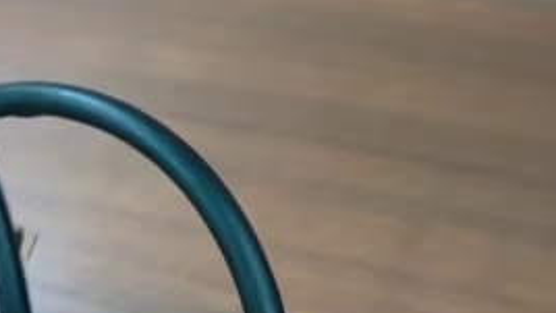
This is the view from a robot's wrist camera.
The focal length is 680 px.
What depth does the camera see pixel (x=57, y=96) at (inches)? Tell me briefly. About 4.2 in.
What depth does the camera see pixel (x=349, y=1) at (inches)? Tell me briefly. About 25.0 in.
What depth does the camera see pixel (x=169, y=50) at (inches)? Tell me briefly. About 23.2 in.
What depth does the camera see pixel (x=202, y=291) at (inches)? Tell me briefly. About 16.0 in.
What depth does the camera see pixel (x=142, y=34) at (inches)? Tell me briefly. About 24.1 in.
What depth does the camera see pixel (x=167, y=208) at (inches)? Tell me briefly. About 17.9 in.
